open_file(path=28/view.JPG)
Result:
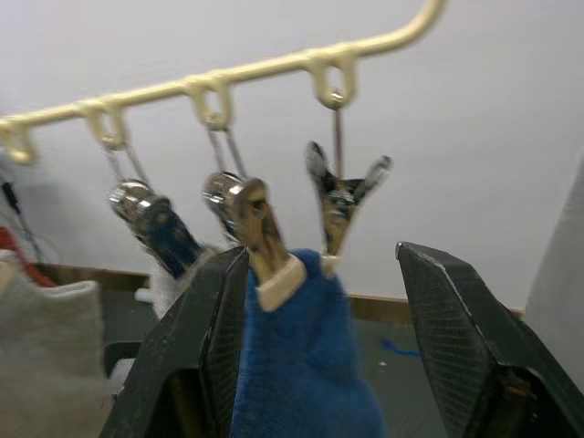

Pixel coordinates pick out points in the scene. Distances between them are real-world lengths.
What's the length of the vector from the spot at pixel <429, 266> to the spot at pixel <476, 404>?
about 3.0 centimeters
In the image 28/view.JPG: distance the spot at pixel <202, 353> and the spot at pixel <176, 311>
about 1.3 centimeters
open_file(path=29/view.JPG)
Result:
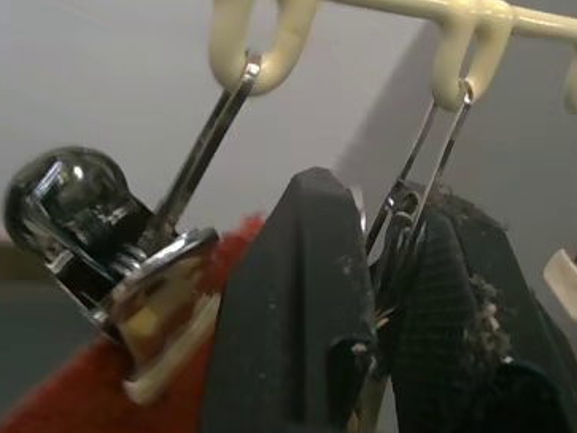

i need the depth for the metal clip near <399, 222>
about 8.8 centimeters
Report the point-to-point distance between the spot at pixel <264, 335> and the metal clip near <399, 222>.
about 3.1 centimeters
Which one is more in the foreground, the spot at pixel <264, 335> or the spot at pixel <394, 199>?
the spot at pixel <264, 335>
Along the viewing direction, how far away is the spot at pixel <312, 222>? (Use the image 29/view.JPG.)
about 7.7 centimeters
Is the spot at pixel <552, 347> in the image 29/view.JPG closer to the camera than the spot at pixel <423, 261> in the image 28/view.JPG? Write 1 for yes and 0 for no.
1
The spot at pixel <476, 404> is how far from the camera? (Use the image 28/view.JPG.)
about 6.5 centimeters
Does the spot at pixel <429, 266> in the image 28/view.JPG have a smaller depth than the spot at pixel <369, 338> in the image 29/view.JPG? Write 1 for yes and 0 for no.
0
